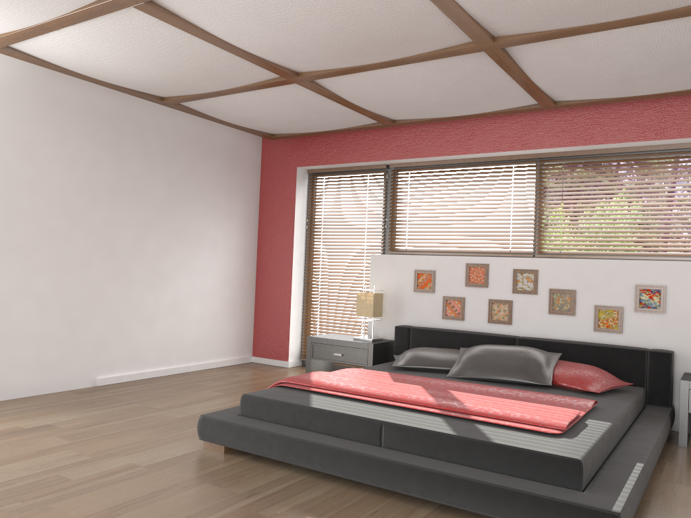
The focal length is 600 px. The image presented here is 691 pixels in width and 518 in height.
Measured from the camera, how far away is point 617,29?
3.16m

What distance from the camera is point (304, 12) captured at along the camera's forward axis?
302 centimetres

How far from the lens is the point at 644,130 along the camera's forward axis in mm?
4507

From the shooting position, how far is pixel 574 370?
13.1 ft

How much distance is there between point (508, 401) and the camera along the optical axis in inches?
127

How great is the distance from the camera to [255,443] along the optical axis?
3.12m

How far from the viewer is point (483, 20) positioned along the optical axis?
3.14 metres

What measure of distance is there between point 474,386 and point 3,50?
3.69 metres

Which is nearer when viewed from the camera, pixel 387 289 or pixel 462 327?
pixel 462 327

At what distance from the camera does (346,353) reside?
17.1 ft

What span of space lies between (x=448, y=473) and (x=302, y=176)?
4.31m

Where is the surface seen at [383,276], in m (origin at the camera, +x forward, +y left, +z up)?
(5.56, -0.35, -0.16)

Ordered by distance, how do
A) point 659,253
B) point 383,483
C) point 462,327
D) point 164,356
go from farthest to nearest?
point 164,356 > point 462,327 > point 659,253 > point 383,483

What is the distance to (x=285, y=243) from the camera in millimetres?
6333

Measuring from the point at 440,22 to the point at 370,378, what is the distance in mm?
2125

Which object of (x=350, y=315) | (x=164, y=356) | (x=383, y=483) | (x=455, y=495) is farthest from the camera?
(x=350, y=315)

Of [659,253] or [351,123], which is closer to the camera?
[659,253]

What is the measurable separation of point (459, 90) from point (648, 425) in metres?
2.48

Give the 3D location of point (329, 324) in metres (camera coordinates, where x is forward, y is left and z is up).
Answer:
(6.27, 0.17, -0.68)

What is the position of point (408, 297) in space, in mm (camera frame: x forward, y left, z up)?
(5408, -570, -345)

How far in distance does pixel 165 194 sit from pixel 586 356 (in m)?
3.81

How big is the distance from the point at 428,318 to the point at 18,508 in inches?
140

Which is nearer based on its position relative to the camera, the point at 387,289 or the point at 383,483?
the point at 383,483
